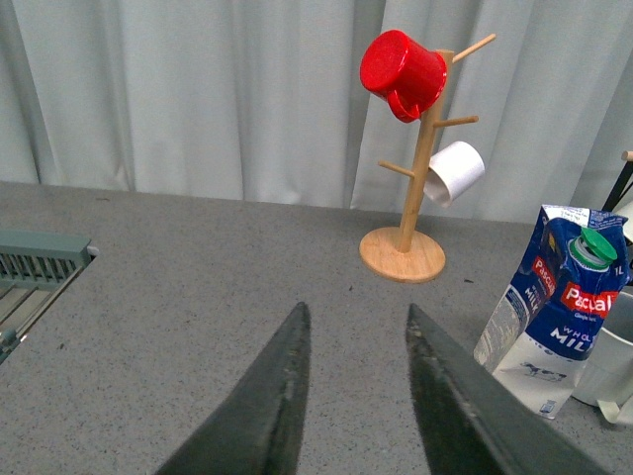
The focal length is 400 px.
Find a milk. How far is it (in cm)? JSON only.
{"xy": [559, 307], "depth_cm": 30.7}
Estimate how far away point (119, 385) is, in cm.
39.4
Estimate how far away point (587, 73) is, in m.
0.574
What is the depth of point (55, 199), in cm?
69.4
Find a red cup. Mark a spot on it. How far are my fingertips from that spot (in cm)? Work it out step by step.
Where the fingertips would meet: pixel (356, 315), depth: about 10.2 cm
Red cup: pixel (401, 69), depth: about 39.7 cm
Forward = object depth - fingertip depth = 39.7 - 10.2 = 29.5 cm
Right of the fingertips: about 7.6 cm
Down from the fingertips: about -19.4 cm
Distance = sqrt(forward^2 + right^2 + down^2) = sqrt(29.5^2 + 7.6^2 + (-19.4)^2) = 36.1 cm
